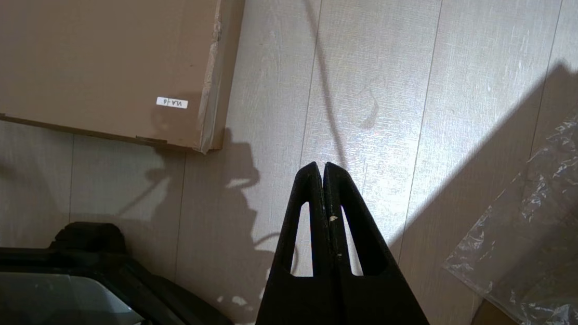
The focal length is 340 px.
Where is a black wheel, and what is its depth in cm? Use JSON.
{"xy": [95, 237], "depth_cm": 51.1}
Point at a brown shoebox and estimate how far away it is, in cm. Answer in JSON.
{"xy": [106, 67], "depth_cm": 43.0}
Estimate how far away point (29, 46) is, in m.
0.43
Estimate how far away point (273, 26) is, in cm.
55.8
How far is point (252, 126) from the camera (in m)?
0.58
